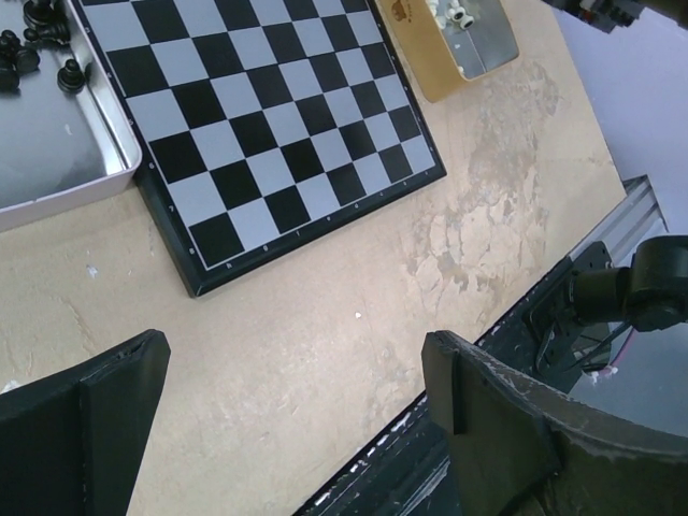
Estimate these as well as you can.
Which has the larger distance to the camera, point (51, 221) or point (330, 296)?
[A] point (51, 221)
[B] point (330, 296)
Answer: B
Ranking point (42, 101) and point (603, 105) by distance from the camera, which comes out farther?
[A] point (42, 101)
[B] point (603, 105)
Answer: B
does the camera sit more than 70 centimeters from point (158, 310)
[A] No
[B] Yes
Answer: A
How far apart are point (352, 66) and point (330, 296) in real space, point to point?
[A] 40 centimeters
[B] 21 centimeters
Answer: B
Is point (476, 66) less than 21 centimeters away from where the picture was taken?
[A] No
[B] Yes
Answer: A
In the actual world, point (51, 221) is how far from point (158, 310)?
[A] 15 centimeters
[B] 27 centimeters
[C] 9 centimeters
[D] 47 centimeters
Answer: C
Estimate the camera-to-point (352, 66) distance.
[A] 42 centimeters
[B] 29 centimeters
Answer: A
